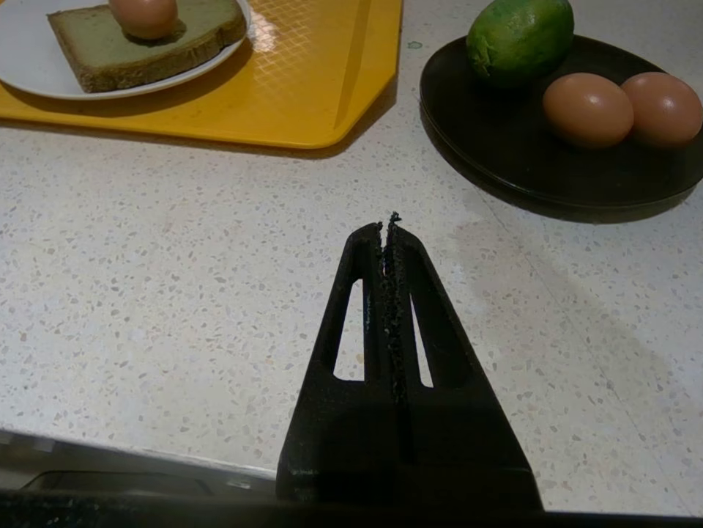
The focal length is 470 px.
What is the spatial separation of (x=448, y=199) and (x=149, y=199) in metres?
0.183

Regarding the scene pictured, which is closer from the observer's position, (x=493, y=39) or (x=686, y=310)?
(x=686, y=310)

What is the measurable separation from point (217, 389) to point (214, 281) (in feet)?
0.196

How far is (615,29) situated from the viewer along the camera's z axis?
0.434 meters

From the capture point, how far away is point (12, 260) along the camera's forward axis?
0.823 feet

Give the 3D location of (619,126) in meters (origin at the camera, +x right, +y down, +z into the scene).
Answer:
(0.165, -0.085, 0.293)

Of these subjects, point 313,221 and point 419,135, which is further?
point 419,135

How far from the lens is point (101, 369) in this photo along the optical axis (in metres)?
0.219

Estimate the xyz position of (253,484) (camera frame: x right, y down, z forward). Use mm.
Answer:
(-42, 94, 199)

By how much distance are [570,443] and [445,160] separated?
184 mm

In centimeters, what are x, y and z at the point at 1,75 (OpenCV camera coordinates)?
(-24.5, -13.2, 32.0)

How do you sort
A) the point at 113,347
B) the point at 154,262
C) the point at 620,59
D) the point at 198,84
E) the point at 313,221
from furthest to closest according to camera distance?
the point at 620,59, the point at 198,84, the point at 313,221, the point at 154,262, the point at 113,347

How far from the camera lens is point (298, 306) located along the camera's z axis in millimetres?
244

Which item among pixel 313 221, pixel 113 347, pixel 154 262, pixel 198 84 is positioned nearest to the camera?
pixel 113 347

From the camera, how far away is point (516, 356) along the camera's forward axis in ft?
0.777

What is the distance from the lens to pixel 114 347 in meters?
0.225

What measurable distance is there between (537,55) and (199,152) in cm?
23.2

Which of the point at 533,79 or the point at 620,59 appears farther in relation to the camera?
the point at 620,59

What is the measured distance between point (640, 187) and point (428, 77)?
156 mm

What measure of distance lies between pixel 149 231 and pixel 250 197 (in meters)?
0.061

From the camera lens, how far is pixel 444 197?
295 millimetres

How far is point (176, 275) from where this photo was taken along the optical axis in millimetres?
250

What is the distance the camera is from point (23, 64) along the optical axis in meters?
0.335
